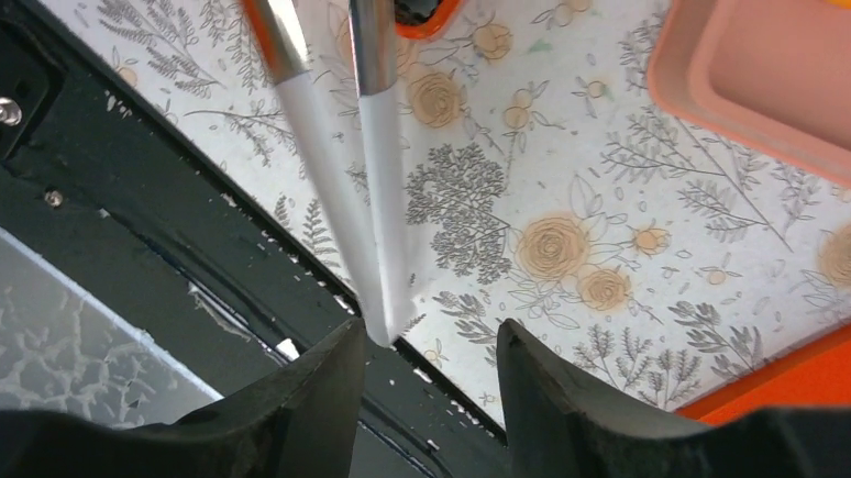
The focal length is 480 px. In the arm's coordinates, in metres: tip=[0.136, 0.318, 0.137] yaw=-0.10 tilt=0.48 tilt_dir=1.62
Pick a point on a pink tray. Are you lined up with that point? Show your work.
Pink tray: pixel (772, 68)
Where the gripper would land: (450, 211)
Error right in the picture ≈ 0.147 m
Error up in the picture ≈ 0.076 m
Picture right, in the arm's axes = (cos(yaw), sin(yaw)) = (cos(-0.10), sin(-0.10)) = (0.995, -0.100)
Picture up, in the arm's axes = (-sin(yaw), cos(yaw)) = (0.100, 0.995)
Move = error right × picture right + error up × picture up = 0.147 × (0.995, -0.100) + 0.076 × (0.100, 0.995) = (0.154, 0.061) m
Goal = tip + move = (0.136, 0.318) + (0.154, 0.061) = (0.290, 0.379) m
Length of the move = √(0.154² + 0.061²) = 0.166 m
Lined up (within 0.02 m)? 0.166 ≥ 0.02, so no
